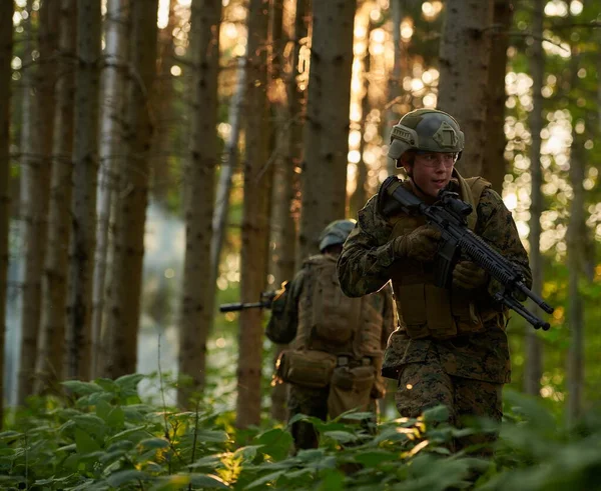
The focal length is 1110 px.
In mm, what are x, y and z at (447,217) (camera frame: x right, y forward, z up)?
(702, 5328, 134)

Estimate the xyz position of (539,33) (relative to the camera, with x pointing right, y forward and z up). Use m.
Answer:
(3.66, 17.08, 3.26)

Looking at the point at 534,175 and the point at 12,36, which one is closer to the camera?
the point at 12,36

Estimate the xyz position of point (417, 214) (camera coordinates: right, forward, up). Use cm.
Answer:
(59, 559, 16)

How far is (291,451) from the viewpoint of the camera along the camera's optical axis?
812 cm

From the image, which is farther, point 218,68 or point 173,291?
point 173,291

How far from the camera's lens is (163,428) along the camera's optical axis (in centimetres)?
589

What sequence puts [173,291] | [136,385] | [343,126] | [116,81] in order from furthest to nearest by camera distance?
1. [173,291]
2. [116,81]
3. [343,126]
4. [136,385]

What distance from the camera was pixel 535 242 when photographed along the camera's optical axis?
17594mm

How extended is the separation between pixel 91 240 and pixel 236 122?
7.90 m

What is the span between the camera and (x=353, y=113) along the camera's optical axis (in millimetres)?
22391

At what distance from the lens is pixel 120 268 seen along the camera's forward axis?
1159 centimetres

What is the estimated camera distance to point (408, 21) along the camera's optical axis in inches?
987

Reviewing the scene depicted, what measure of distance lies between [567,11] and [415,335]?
69.4 ft

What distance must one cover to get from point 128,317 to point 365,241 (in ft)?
20.1

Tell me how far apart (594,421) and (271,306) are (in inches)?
219

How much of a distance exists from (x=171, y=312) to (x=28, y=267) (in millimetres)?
22431

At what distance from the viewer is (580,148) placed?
26594 mm

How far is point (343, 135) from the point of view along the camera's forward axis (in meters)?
9.16

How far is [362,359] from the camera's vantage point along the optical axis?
829 centimetres

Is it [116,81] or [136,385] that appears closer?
[136,385]

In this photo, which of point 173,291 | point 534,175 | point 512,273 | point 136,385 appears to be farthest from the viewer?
point 173,291

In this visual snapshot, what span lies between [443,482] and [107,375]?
8.28 meters
